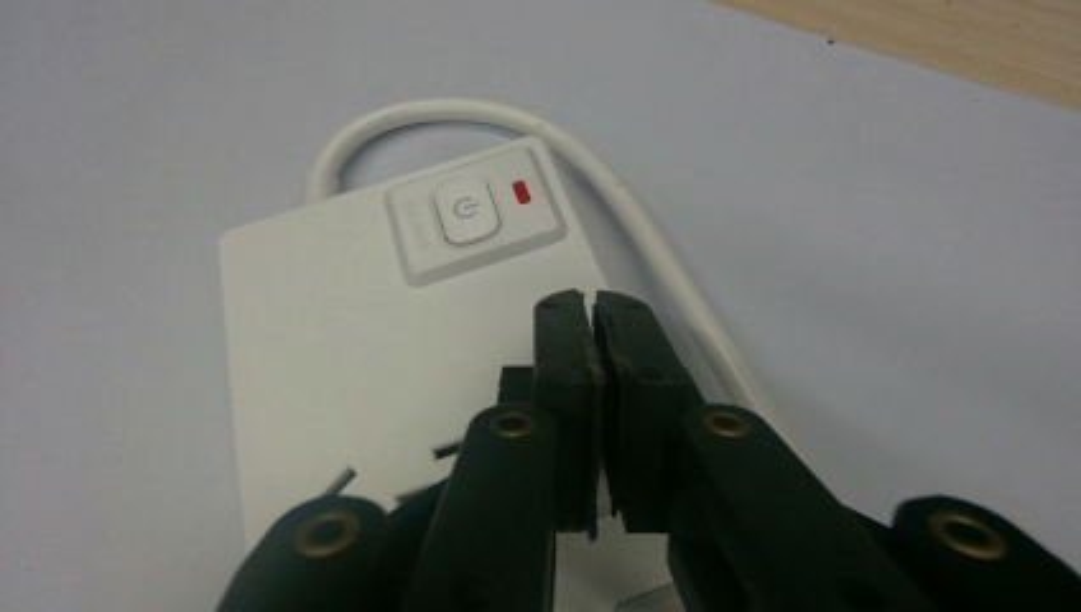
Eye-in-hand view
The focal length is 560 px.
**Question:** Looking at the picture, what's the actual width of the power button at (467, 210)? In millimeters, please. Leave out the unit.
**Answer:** 13

